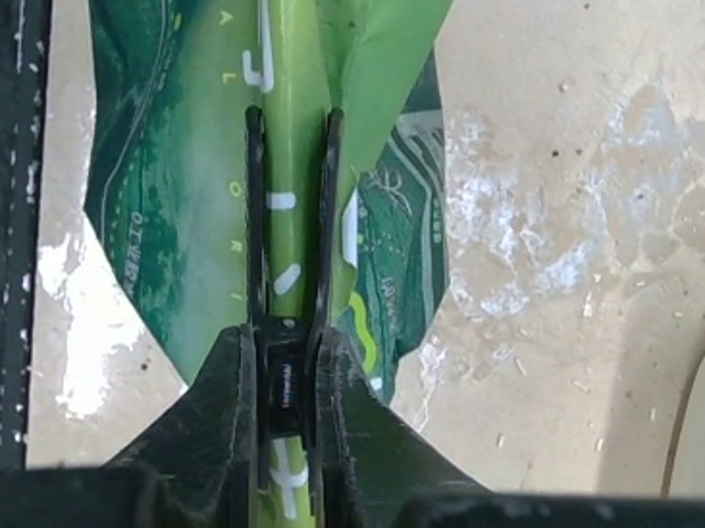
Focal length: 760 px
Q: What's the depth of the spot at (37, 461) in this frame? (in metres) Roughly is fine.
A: 0.34 metres.
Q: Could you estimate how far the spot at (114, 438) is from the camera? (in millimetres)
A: 343 millimetres, roughly.
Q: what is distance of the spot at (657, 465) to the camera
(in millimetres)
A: I'd say 375 millimetres.
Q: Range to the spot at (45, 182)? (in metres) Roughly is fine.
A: It's about 0.32 metres away.
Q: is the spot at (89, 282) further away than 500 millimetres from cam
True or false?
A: false
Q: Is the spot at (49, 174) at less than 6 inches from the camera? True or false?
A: false
